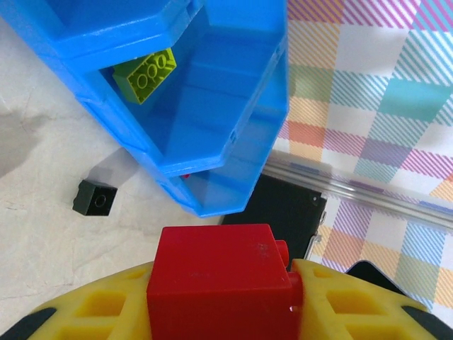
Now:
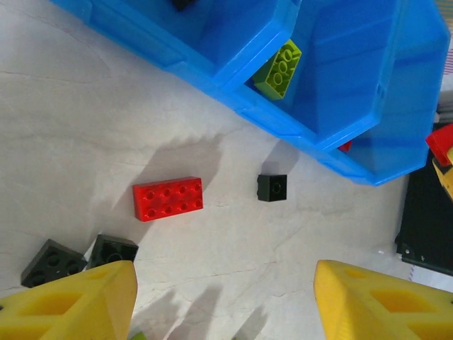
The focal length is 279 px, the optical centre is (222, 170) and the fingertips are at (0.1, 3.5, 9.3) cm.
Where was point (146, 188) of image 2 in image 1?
out of view
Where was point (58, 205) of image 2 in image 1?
out of view
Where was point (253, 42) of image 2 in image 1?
[126, 28]
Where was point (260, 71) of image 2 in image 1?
[125, 64]
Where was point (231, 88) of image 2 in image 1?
[79, 68]
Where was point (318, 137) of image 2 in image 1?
[164, 160]
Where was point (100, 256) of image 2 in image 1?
out of view
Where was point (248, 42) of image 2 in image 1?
[119, 24]
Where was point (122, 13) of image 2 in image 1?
out of view
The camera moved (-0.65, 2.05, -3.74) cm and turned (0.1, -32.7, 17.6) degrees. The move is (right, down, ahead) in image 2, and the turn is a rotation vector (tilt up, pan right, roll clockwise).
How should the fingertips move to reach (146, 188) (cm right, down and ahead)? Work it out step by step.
In image 1: out of view, so can't triangulate
Depth by eye ≈ 24.5 cm
Right of the camera = (x - centre x) * depth / focal length = (146 - 222) * 24.5 / 279 = -6.7 cm
Down from the camera = (y - centre y) * depth / focal length = (188 - 170) * 24.5 / 279 = 1.6 cm
From the fingertips = (right, down, depth) - fingertips = (-6.7, 1.6, 24.5) - (0.1, 3.5, 9.3) = (-6.8, -1.9, 15.2) cm
Is that point where the fingertips would close? no
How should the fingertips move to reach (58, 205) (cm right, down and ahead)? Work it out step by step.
In image 1: out of view, so can't triangulate
Depth by eye ≈ 22.2 cm
Right of the camera ≈ -13.2 cm
Down from the camera ≈ 2.8 cm
From the fingertips = (right, down, depth) - fingertips = (-13.2, 2.8, 22.2) - (0.1, 3.5, 9.3) = (-13.3, -0.7, 12.9) cm
Is that point where the fingertips would close? no
